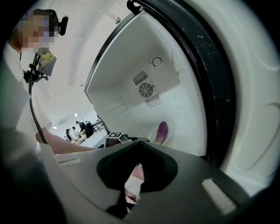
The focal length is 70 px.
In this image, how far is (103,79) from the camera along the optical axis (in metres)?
0.27

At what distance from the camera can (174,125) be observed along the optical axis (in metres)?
0.36

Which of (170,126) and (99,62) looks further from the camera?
(170,126)

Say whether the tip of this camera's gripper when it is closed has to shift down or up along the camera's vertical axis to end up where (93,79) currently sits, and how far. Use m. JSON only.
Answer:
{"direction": "up", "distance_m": 0.182}

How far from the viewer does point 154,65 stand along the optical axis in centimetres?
28.8

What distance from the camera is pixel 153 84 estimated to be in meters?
0.34

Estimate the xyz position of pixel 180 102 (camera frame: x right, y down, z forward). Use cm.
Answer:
(21.3, -4.2, 31.1)

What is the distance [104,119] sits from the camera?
12.68 inches

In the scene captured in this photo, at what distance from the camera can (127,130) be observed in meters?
0.42

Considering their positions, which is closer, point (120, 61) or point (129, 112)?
point (120, 61)

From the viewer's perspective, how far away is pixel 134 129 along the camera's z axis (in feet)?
1.52

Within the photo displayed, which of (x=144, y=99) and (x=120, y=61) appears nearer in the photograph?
(x=120, y=61)

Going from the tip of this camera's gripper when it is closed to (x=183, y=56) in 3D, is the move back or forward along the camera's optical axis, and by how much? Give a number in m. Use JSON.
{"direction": "back", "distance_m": 0.030}

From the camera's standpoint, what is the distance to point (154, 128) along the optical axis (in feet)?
1.46

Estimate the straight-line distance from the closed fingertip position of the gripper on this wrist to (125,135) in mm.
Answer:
201

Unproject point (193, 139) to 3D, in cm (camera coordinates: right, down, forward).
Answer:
(21.1, 11.4, 20.3)

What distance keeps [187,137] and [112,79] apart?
1.492ft

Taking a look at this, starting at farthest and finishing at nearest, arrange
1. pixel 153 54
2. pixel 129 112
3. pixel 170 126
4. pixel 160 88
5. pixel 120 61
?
pixel 129 112, pixel 170 126, pixel 160 88, pixel 153 54, pixel 120 61

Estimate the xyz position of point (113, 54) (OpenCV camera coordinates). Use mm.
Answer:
(-83, -175, 163)

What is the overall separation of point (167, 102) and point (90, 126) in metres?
2.77

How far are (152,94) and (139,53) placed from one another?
0.22 m

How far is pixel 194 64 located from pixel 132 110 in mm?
444

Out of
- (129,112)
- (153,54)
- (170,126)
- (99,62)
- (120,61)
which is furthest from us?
(129,112)

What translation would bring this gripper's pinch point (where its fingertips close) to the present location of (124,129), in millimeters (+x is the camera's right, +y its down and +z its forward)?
(-91, 67, 293)

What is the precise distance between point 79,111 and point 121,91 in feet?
16.06

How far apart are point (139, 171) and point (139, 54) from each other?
53.7 centimetres

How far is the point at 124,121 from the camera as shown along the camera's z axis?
416mm
